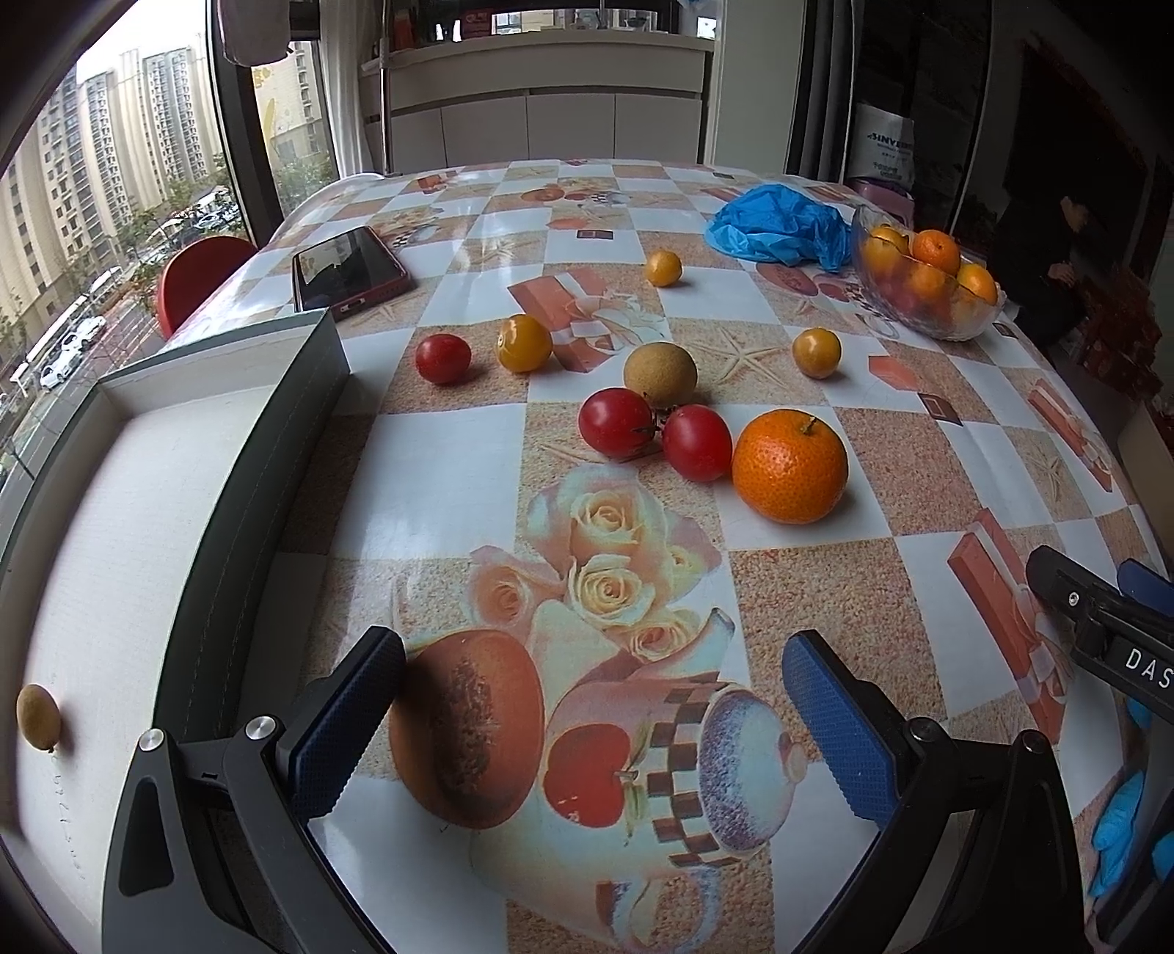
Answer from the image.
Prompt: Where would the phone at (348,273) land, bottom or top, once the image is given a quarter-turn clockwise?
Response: Top

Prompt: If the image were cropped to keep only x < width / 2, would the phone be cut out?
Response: No

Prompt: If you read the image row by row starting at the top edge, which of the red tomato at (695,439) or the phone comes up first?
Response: The phone

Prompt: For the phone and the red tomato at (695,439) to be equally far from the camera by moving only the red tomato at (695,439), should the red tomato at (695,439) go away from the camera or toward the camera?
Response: Away from the camera

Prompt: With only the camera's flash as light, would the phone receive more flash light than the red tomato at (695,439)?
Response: No

